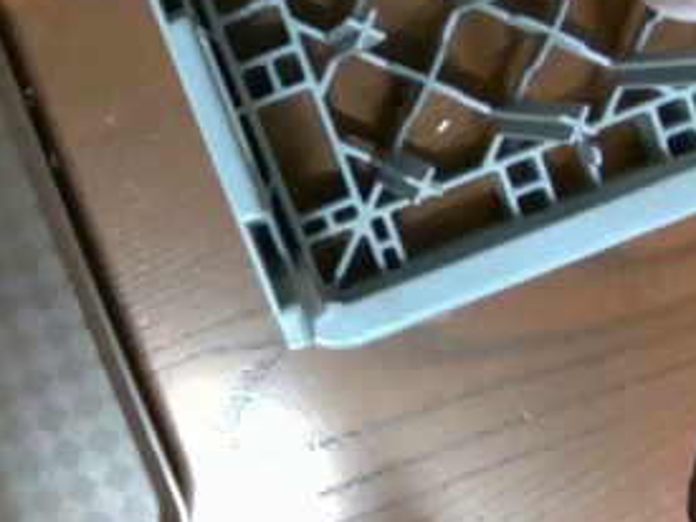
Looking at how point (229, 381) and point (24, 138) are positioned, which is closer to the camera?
point (24, 138)

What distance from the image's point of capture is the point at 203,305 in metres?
0.360

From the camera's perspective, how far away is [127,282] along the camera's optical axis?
0.354 metres

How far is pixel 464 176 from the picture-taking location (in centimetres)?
34.7

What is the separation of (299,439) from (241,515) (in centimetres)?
4.5

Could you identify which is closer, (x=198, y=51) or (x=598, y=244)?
(x=198, y=51)

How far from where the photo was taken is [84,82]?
0.335 metres

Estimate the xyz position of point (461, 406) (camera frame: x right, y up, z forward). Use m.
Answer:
(0.050, -0.064, 0.381)

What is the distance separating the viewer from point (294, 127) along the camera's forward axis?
0.343 meters

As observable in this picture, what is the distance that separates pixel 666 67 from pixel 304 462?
0.229 meters

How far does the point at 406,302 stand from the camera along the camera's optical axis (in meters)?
0.343

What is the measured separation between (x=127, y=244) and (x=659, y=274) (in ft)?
0.769

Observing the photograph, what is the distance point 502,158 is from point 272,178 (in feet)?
0.320

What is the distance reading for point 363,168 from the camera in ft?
1.137

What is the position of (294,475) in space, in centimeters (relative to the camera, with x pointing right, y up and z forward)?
(-2.5, -9.6, 37.9)

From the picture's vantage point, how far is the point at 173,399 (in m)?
0.366

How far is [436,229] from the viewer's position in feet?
1.173

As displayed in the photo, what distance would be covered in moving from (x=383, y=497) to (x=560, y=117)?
0.186 meters

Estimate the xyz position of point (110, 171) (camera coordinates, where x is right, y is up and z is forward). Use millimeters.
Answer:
(-102, 39, 344)

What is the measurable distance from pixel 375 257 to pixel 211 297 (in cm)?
7.4

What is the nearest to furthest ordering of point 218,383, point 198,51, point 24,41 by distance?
1. point 198,51
2. point 24,41
3. point 218,383

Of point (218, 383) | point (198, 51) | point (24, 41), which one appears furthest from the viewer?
point (218, 383)
